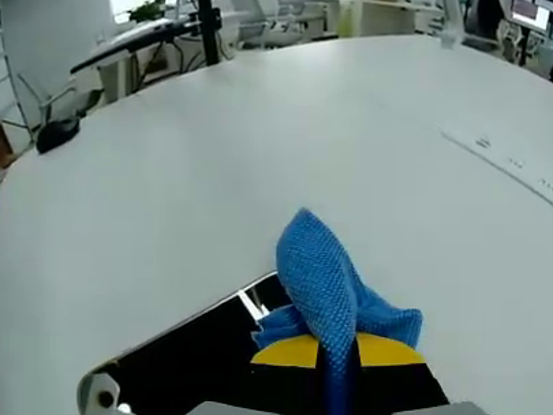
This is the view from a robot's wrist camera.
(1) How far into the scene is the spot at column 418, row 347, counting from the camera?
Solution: about 11.9 centimeters
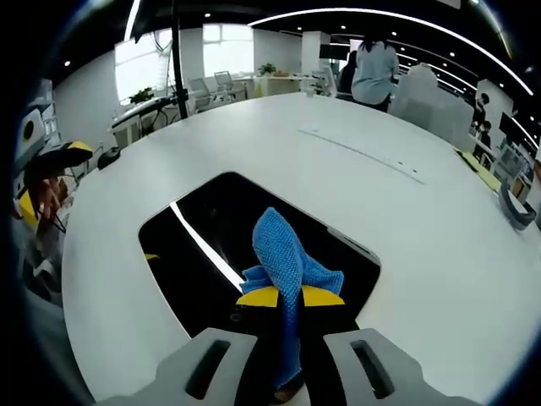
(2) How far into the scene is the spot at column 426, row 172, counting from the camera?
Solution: about 27.7 centimeters
